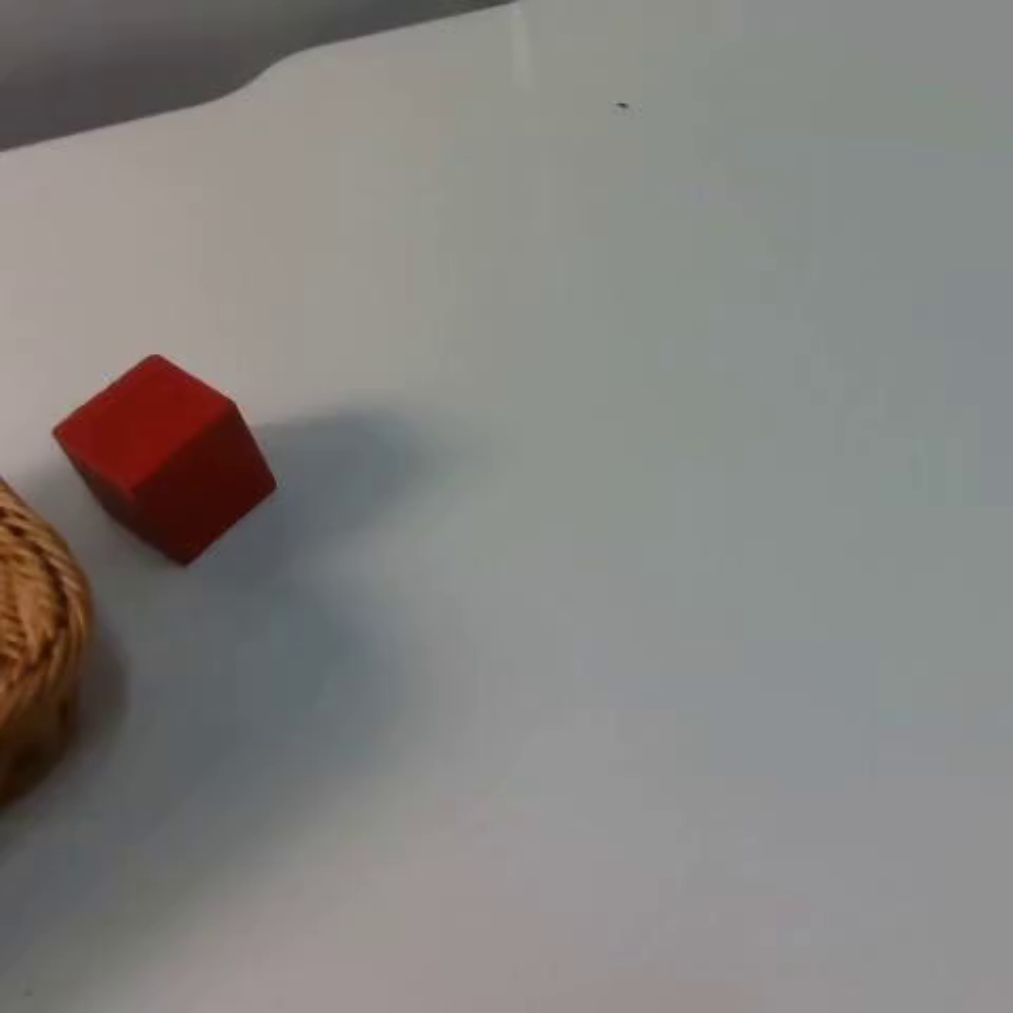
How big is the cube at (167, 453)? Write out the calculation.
Actual size: about 6.8 cm
Edge pixels: (115, 382), (225, 532)
Size in the image = sqrt((225 - 115)^2 + (532 - 382)^2) = 186 px
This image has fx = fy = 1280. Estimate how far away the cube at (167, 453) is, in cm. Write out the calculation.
Distance = focal length * actual size / size in the image = 1280 * 6.8 / 186 = 46.8 cm
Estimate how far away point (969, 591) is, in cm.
45.6
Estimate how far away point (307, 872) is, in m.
0.417
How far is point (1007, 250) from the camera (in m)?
0.558
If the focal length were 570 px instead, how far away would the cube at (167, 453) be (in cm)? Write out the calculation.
Distance = focal length * actual size / size in the image = 570 * 6.8 / 186 = 20.8 cm
